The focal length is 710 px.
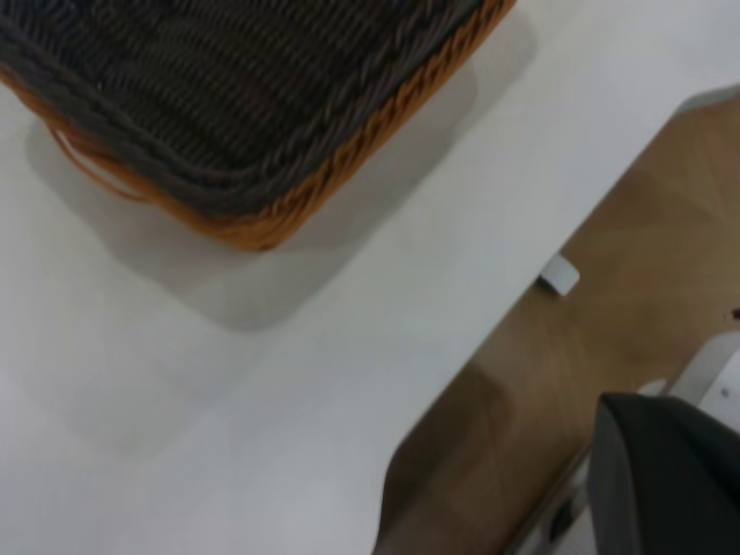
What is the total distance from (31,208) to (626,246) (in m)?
1.136

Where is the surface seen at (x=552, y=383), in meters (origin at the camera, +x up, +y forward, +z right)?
(-0.176, 1.281, 0.314)

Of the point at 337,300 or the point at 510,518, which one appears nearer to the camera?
the point at 337,300

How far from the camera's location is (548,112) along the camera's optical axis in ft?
1.629

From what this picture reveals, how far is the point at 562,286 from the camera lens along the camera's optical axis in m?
1.324

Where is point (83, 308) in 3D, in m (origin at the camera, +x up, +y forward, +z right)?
(-0.014, 0.448, -0.184)

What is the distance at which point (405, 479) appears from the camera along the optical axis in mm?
1227

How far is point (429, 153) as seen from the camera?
0.486m

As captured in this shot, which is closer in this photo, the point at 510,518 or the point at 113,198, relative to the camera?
the point at 113,198

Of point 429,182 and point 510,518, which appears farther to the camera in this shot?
point 510,518

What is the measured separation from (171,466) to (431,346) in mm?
169

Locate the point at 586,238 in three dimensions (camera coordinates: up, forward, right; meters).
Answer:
(0.091, 1.366, 0.401)

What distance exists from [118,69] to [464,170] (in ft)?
0.795

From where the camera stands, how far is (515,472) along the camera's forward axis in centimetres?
123.2

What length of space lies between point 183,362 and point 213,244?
8.0 cm

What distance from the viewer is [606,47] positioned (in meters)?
0.514

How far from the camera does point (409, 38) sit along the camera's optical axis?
0.356 meters

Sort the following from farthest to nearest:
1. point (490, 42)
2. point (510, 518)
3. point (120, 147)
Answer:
point (510, 518) → point (490, 42) → point (120, 147)

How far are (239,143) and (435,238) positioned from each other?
0.464 ft

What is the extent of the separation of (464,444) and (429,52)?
3.165 feet

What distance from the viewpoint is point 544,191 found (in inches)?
18.80

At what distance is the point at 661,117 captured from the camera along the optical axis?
1.633 ft

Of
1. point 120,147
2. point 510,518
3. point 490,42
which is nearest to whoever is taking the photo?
point 120,147
